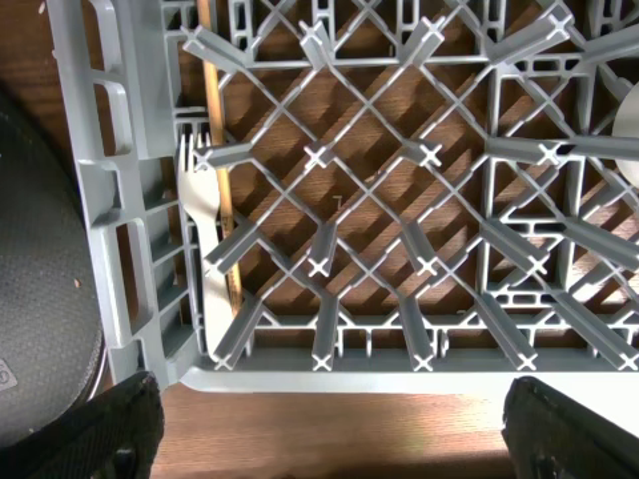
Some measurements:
What's the camera's distance to the surface at (587,427)?
A: 4.5 cm
B: 6.7 cm
B
What's the camera's distance to the surface at (333,453)?
A: 35.4 cm
B: 4.7 cm
C: 18.1 cm
D: 9.2 cm
A
What's the camera's distance to the surface at (376,139)?
A: 56.0 cm
B: 28.5 cm
B
What's the camera's distance to the surface at (260,147)?
A: 19.6 cm
B: 8.7 cm
C: 13.0 cm
D: 29.3 cm
D
